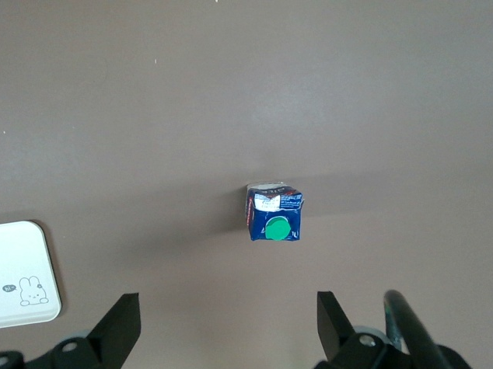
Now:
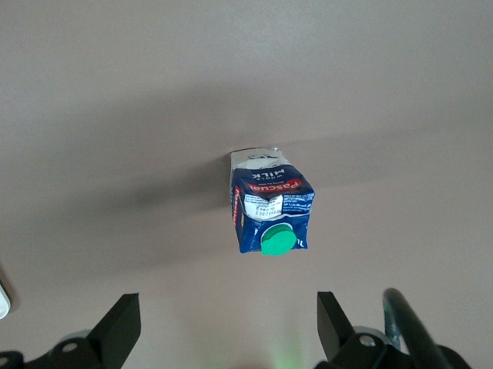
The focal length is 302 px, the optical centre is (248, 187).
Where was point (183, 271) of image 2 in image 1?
[204, 285]
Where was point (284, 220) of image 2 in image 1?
[281, 213]
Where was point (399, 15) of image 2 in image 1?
[368, 89]
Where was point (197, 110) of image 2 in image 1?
[223, 153]
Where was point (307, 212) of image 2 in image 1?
[297, 208]
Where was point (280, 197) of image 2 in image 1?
[278, 196]
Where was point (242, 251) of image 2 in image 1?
[252, 239]
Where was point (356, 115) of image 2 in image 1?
[343, 158]
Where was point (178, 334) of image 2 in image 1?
[196, 349]
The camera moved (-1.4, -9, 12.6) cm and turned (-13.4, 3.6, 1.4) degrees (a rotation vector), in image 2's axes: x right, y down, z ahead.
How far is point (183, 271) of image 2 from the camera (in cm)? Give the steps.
Same point in image 1: (204, 285)
Lens distortion: small
Corrected for the turn = (204, 285) rotated by (13.4, -3.6, -1.4) degrees = (188, 213)
Parallax in y = 213 - 271 = -58 px
Pixels from centre = 213 - 187 = 26 px
Depth = (focal length · move down - pixels from centre · move ahead) / parallax = (302 · (-9) - 26 · 12.6) / (-58) = (-2718 - 327.6) / (-58) = -3045.6 / (-58) = 52.5 cm
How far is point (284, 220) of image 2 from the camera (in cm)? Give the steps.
Same point in image 1: (281, 213)
Lens distortion: small
Corrected for the turn = (281, 213) rotated by (13.4, -3.6, -1.4) degrees = (262, 141)
Parallax in y = 141 - 220 = -79 px
Pixels from centre = 141 - 187 = -46 px
Depth = (focal length · move down - pixels from centre · move ahead) / parallax = (302 · (-9) - (-46) · 12.6) / (-79) = (-2718 - (-579.6)) / (-79) = -2138.4 / (-79) = 27.1 cm
